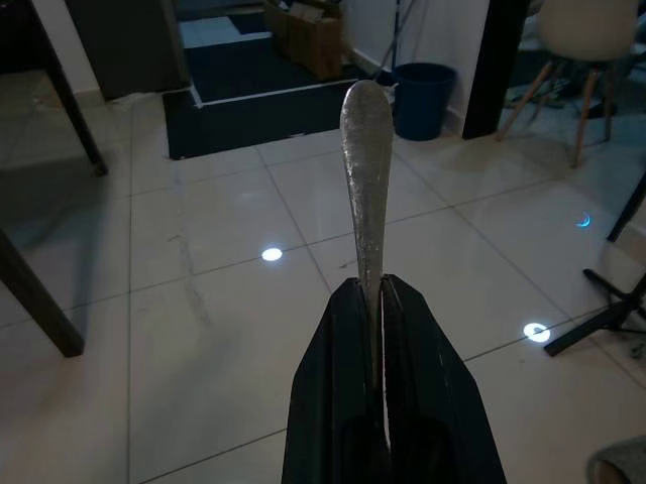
| the silver utensil handle located at (x=365, y=171) depth estimate (centimeters) | 11.0 |
| measured depth of the spot at (x=211, y=303) (centimeters) | 113.8 |
| measured distance the spot at (x=80, y=322) to the silver utensil handle located at (x=365, y=171) (centimeters) | 124.3 |
| the spot at (x=80, y=322) depth (centimeters) | 112.2 |
| measured depth of the spot at (x=346, y=132) (centimeters) | 12.1 |
| camera-to-spot at (x=86, y=333) distance (centimeters) | 109.2 |
| farthest of the spot at (x=232, y=421) and the spot at (x=126, y=343) | spot at (x=126, y=343) |
